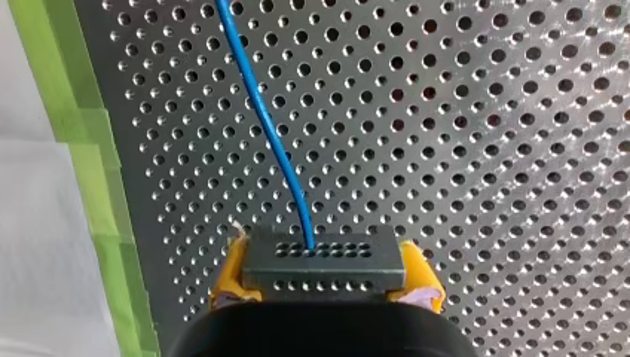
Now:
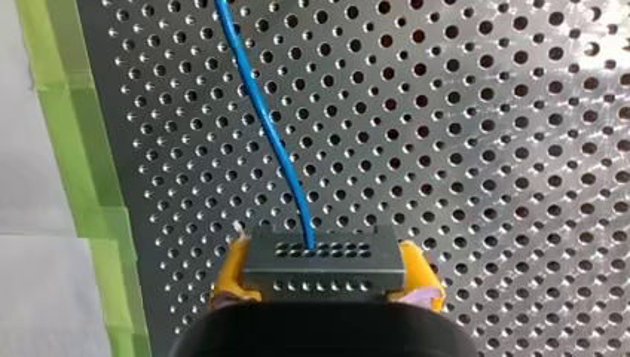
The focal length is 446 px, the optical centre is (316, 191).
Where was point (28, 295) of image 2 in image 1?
[10, 203]
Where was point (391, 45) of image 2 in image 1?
out of view
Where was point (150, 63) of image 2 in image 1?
out of view
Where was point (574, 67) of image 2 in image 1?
out of view
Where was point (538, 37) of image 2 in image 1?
out of view
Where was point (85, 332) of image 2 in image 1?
[71, 241]
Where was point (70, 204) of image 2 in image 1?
[46, 106]
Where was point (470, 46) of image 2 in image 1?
out of view
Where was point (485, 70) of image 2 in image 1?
out of view
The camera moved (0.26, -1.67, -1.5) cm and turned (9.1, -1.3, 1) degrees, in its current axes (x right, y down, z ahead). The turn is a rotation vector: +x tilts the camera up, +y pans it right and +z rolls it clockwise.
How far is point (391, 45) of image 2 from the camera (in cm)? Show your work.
In image 1: out of view, so can't triangulate
Depth by eye ~ 28.8 cm
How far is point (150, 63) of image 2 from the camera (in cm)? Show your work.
In image 1: out of view, so can't triangulate
Depth by eye ~ 32.0 cm
